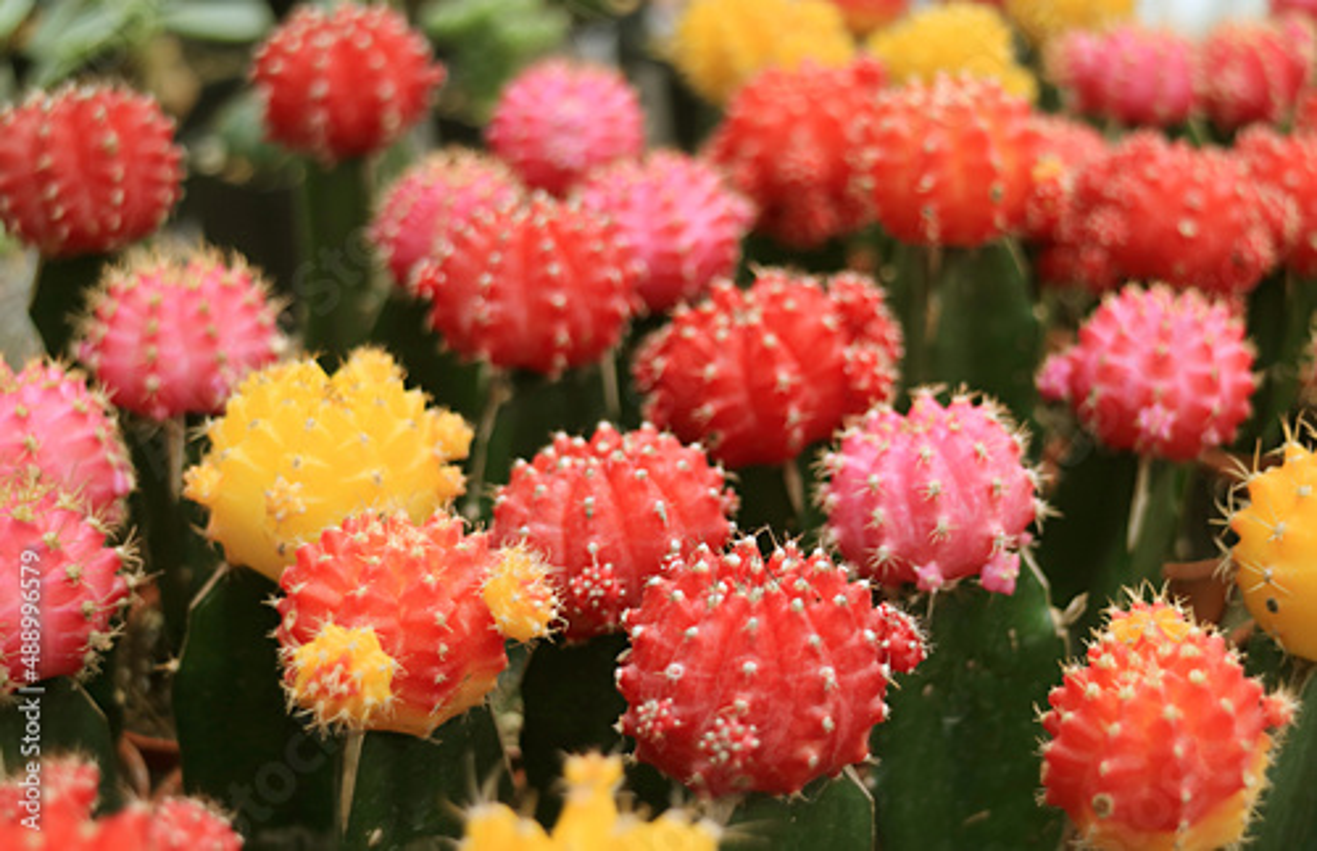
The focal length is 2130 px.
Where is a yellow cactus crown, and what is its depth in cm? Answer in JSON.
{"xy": [322, 457], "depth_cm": 32.1}
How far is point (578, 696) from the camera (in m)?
0.331
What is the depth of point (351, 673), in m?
0.287
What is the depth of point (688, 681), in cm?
28.9
